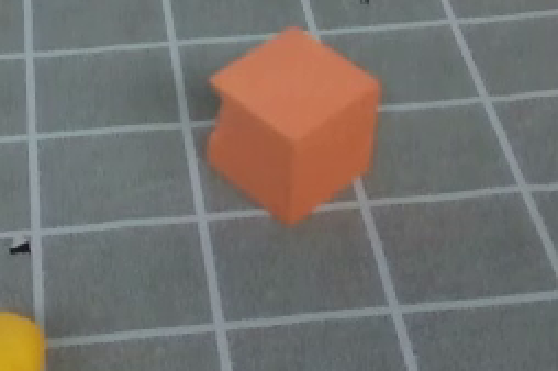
Before the grasp: does the small orange cube seen at (293, 121) fit within a 10 cm grip aperture? Answer: yes
How far off is the small orange cube seen at (293, 121) from whoever took this picture in cm? Answer in a sentence. Answer: The depth of the small orange cube seen at (293, 121) is 38.0 cm.
